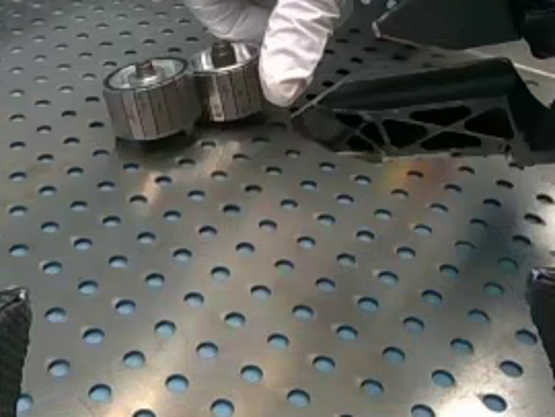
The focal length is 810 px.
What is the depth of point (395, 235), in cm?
27.0
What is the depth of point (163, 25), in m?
0.394
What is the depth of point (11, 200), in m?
0.280
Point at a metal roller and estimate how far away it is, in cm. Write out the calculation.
Position in the image: (149, 97)
Edges: (109, 111), (194, 88)
Span in the image = √((194 − 109)² + (111 − 88)²) = 88 px
Actual span ≈ 3.4 cm
Depth = focal length × actual span / span in the image = 810 × 3.4 / 88 = 31.3 cm
